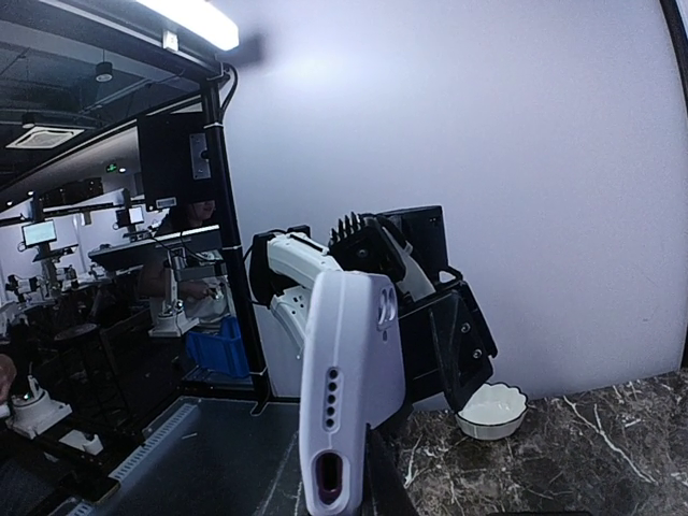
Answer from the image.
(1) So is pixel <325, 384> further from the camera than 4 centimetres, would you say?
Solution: yep
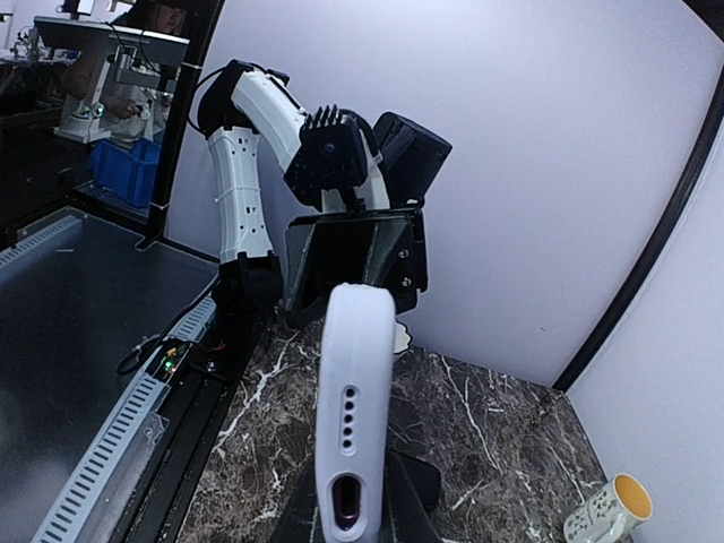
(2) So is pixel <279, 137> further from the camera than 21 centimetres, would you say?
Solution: yep
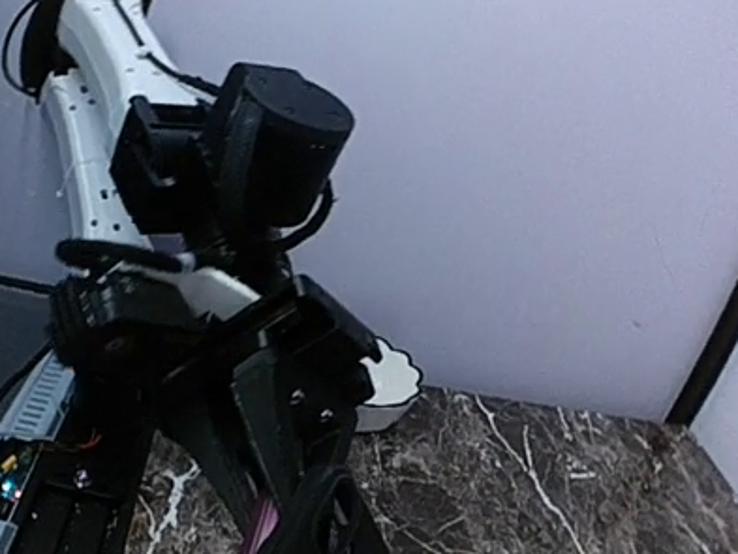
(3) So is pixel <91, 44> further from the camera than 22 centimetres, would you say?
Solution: yep
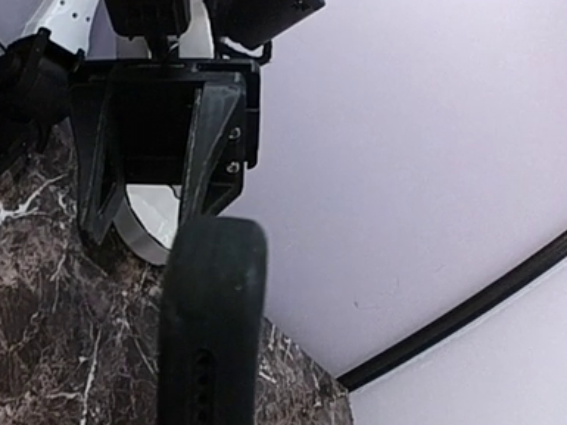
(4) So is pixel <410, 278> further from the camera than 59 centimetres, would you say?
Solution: yep
